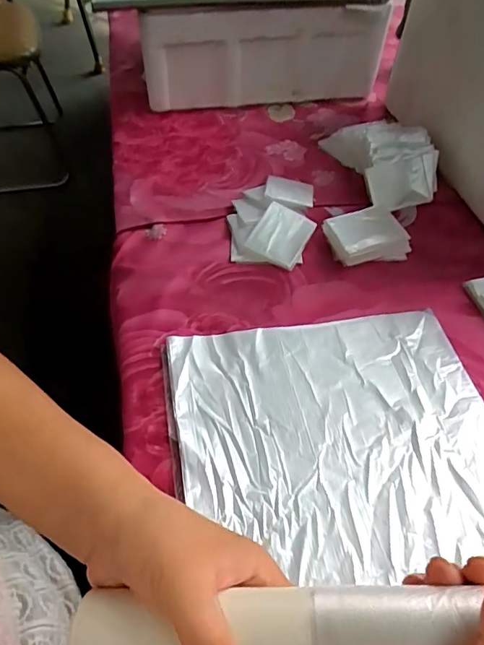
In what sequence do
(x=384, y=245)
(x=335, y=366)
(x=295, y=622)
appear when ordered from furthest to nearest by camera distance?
(x=384, y=245), (x=335, y=366), (x=295, y=622)

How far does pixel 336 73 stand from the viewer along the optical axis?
78.0 centimetres

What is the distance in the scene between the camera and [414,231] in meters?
0.623

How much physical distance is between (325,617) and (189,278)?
0.414m

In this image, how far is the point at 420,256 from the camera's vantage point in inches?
23.27

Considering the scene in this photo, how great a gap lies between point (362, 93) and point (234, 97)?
22.4 cm

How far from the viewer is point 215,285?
21.74 inches

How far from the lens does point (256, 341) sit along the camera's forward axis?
49.6cm

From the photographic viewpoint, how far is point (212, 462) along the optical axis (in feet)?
1.350

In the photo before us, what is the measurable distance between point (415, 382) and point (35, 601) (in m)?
0.378

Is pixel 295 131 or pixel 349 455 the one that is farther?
pixel 295 131

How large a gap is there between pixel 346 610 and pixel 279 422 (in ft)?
0.811

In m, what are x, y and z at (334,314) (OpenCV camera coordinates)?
(0.101, -0.009, 0.530)

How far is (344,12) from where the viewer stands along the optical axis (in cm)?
63.3

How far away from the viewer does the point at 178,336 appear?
49.8 centimetres

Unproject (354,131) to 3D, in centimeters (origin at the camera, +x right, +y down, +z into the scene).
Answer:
(16.0, -27.3, 69.3)

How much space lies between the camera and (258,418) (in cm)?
44.3

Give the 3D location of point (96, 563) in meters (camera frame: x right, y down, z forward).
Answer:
(-0.070, 0.116, 0.225)

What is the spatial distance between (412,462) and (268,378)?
0.493 feet

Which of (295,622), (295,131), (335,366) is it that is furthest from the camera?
(295,131)

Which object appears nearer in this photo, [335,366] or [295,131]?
[335,366]

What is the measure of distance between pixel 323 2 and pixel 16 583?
0.685 m

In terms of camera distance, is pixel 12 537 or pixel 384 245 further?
pixel 384 245
